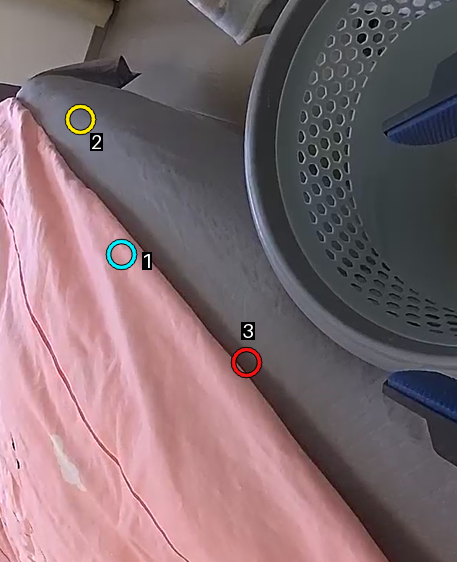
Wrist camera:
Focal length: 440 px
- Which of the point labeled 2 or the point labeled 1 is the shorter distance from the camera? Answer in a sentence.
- Comparing the point labeled 2 and the point labeled 1, the smaller distance from the camera belongs to the point labeled 1.
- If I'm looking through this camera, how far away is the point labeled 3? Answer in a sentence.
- The distance from the camera to the point labeled 3 is 26.1 centimetres.
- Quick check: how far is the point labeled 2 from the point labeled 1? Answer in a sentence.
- distance from the point labeled 2 to the point labeled 1 is roughly 34.8 centimetres
